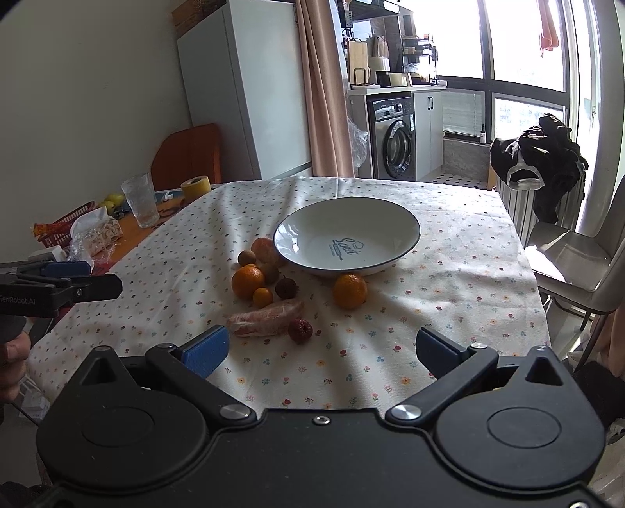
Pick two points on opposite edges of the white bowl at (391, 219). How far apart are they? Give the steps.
Real size ≈ 20.3 cm
Edge pixels: (273, 242), (420, 231)
Size in the image = √((420 − 273)² + (242 − 231)²) = 147 px
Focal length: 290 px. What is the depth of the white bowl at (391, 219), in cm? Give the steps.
Depth = focal length × real size ÷ size in the image = 290 × 20.3 ÷ 147 = 40.0 cm
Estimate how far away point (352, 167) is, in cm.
153.9
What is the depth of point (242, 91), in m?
1.019
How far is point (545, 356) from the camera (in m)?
0.067
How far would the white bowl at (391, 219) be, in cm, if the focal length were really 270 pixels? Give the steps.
Depth = focal length × real size ÷ size in the image = 270 × 20.3 ÷ 147 = 37.3 cm
